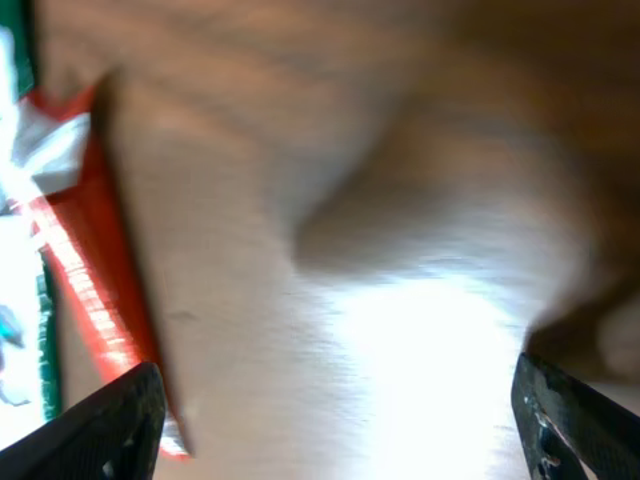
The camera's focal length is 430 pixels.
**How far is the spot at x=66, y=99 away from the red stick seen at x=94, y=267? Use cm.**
Around 5.3 cm, point to point.

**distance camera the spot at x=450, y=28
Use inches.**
Close to 3.2 in.

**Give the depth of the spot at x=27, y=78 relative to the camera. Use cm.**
Somewhere near 13.3 cm.

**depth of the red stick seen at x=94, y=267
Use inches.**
About 5.4 in.

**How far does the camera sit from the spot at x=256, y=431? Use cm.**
Around 15.4 cm.

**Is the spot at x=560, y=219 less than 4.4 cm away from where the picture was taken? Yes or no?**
no

